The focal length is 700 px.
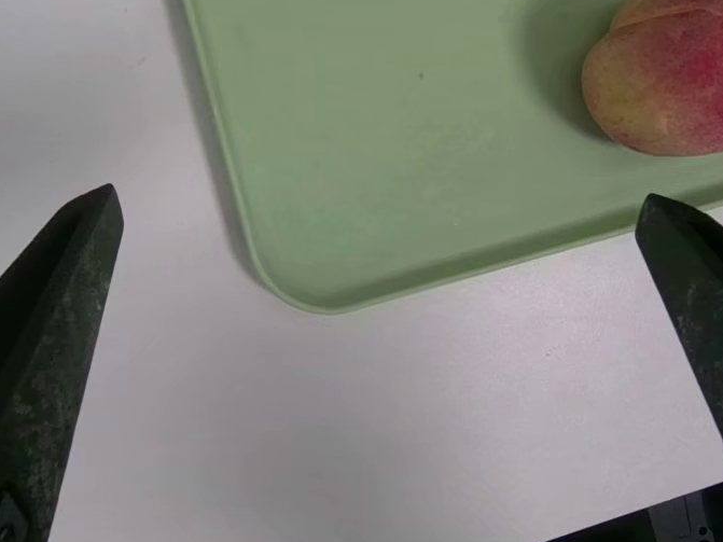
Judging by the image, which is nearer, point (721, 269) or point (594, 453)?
point (721, 269)

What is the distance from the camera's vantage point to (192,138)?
27.9 cm

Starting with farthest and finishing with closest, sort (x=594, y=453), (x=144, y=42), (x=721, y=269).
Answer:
(x=594, y=453)
(x=144, y=42)
(x=721, y=269)

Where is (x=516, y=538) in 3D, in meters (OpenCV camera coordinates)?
(0.074, 0.127, 0.342)

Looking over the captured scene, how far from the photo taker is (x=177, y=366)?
0.294 metres

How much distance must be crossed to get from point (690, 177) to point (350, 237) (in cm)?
16.1

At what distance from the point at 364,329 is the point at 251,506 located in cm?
9.4

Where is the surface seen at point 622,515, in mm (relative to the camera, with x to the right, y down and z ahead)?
(127, 120, 353)

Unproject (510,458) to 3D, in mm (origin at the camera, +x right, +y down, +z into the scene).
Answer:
(69, 87, 333)

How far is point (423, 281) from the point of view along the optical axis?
307 mm

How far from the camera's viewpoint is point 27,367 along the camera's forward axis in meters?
0.081

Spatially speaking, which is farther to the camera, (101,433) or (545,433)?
(545,433)

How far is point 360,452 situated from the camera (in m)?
0.317

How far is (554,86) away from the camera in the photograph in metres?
0.304

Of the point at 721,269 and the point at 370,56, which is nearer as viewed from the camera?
the point at 721,269

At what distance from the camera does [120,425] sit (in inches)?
11.53

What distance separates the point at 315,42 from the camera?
11.04 inches

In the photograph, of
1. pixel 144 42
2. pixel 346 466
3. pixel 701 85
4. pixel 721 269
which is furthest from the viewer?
pixel 346 466

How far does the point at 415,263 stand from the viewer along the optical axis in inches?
12.02

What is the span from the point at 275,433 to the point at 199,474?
37mm

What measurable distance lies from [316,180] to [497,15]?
4.11 inches

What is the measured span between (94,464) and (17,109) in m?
0.151

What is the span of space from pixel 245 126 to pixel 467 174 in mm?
97
